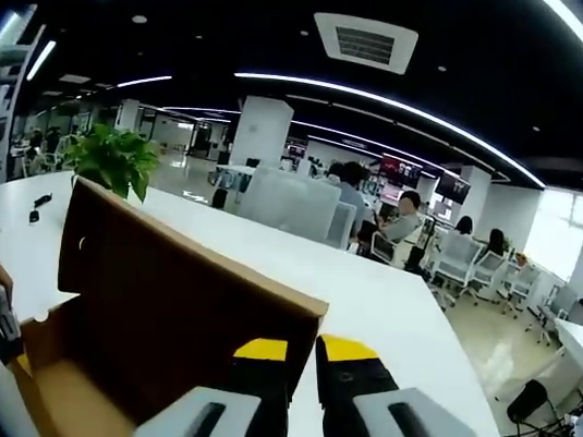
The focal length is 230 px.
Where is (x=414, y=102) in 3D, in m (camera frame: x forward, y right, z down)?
(2.905, 1.900, -1.841)

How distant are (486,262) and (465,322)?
0.942m

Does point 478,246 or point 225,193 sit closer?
point 478,246

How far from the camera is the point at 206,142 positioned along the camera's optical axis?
5125 millimetres

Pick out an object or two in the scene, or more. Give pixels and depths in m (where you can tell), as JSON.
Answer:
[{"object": "lid", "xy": [182, 304]}, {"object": "potted plant", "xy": [114, 157], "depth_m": 0.516}, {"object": "box floor", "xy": [72, 413]}]

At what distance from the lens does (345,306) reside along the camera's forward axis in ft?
1.760

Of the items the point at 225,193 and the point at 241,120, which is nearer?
the point at 225,193

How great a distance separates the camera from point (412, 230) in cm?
216.5

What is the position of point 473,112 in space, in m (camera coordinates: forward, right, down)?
(2.264, 2.575, -1.574)

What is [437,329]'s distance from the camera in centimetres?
49.4

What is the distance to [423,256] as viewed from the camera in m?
3.146

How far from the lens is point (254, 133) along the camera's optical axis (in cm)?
520.9

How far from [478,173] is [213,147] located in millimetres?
6418

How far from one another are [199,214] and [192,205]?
4.94 inches

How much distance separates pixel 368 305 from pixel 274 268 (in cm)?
28.6

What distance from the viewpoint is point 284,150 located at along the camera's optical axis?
17.286 ft

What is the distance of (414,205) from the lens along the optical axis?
2250 mm
